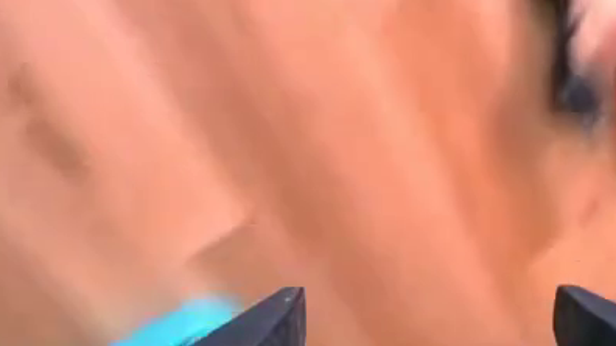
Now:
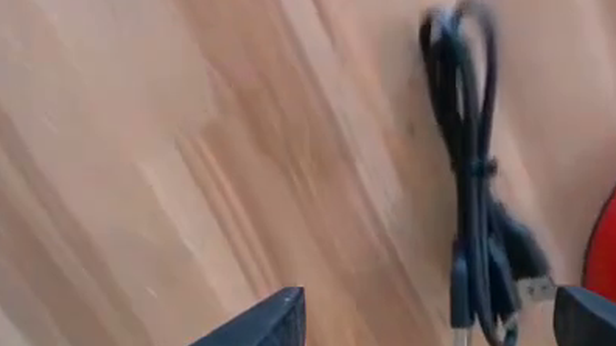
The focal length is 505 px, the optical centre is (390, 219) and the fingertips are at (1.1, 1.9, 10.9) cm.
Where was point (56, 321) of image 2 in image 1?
[261, 179]
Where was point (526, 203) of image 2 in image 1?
[591, 50]
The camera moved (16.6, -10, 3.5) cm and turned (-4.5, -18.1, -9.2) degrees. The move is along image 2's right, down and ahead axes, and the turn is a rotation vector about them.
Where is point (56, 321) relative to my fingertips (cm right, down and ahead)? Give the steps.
Match in image 1: (261, 179)
Lens distortion: small
With the camera's turn undone = (261, 179) rotated by (4.5, 18.1, 9.2) degrees = (433, 133)
Parallax in x = 433 - 56 = 377 px
Pixels from centre = 433 - 390 = 43 px
Depth = (focal length * move right - pixels from centre * move ahead) / parallax = (505 * 16.6 - 43 * 3.5) / 377 = (8383 - 150.5) / 377 = 8232.5 / 377 = 21.8 cm
Right of the camera: about -14.6 cm
Down from the camera: about 4.5 cm
Offset = (right, down, depth) - fingertips = (-14.6, 4.5, 21.8) - (1.1, 1.9, 10.9) = (-15.7, 2.6, 10.9) cm
If I closed now, would that point be between the fingertips? no
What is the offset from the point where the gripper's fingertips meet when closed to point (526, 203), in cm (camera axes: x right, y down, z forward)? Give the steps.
Match in image 1: (591, 50)
Lens distortion: small
With the camera's turn undone = (591, 50) rotated by (4.5, 18.1, 9.2) degrees = (859, 19)
Parallax in x = 859 - 526 = 333 px
Pixels from centre = 859 - 390 = 469 px
Depth = (focal length * move right - pixels from centre * move ahead) / parallax = (505 * 16.6 - 469 * 3.5) / 333 = (8383 - 1641.5) / 333 = 6741.5 / 333 = 20.2 cm
Right of the camera = (x - centre x) * depth / focal length = (526 - 390) * 20.2 / 505 = 5.4 cm
Down from the camera = (y - centre y) * depth / focal length = (203 - 219) * 20.2 / 505 = -0.6 cm
Offset = (right, down, depth) - fingertips = (5.4, -0.6, 20.2) - (1.1, 1.9, 10.9) = (4.3, -2.5, 9.3) cm
If I closed now, would that point be between the fingertips? no
